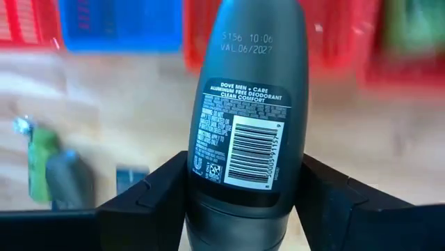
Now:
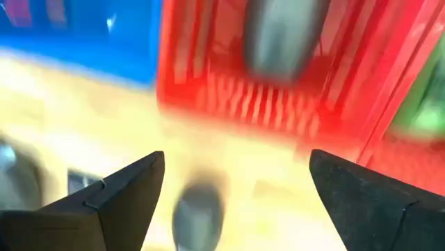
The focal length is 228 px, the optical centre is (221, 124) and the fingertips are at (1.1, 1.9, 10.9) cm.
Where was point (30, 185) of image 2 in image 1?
[86, 185]
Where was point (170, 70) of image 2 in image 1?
[193, 41]
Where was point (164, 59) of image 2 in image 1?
[187, 30]
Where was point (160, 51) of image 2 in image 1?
[184, 23]
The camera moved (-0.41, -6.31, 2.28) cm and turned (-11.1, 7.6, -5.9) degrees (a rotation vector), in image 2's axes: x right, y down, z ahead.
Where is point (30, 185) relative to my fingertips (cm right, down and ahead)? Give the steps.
In image 1: (86, 185)
Lens distortion: small
With the camera's turn undone = (86, 185) rotated by (11.1, -7.6, 5.9) degrees = (42, 126)
Parallax in y = 126 - 185 = -59 px
Pixels from centre = 126 - 124 = 2 px
Depth = (focal length * move down - pixels from centre * move ahead) / parallax = (228 * (-6.31) - 2 * 2.28) / (-59) = (-1438.68 - 4.56) / (-59) = -1443.24 / (-59) = 24.5 cm
Right of the camera: about -20.8 cm
Down from the camera: about 6.5 cm
Offset = (right, down, depth) - fingertips = (-20.8, 6.5, 24.5) - (1.1, 1.9, 10.9) = (-21.9, 4.6, 13.6) cm
Is that point where the fingertips would close? no
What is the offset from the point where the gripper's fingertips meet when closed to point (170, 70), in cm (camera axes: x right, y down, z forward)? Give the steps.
In image 1: (193, 41)
Lens distortion: small
With the camera's turn undone = (193, 41) rotated by (11.1, -7.6, 5.9) degrees = (169, -21)
Parallax in y = -21 - 70 = -91 px
Pixels from centre = -21 - 124 = -145 px
Depth = (focal length * move down - pixels from centre * move ahead) / parallax = (228 * (-6.31) - (-145) * 2.28) / (-91) = (-1438.68 - (-330.6)) / (-91) = -1108.08 / (-91) = 12.2 cm
Right of the camera = (x - centre x) * depth / focal length = (170 - 221) * 12.2 / 228 = -2.7 cm
Down from the camera = (y - centre y) * depth / focal length = (70 - 124) * 12.2 / 228 = -2.9 cm
Offset = (right, down, depth) - fingertips = (-2.7, -2.9, 12.2) - (1.1, 1.9, 10.9) = (-3.8, -4.8, 1.3) cm
Is that point where the fingertips would close? no
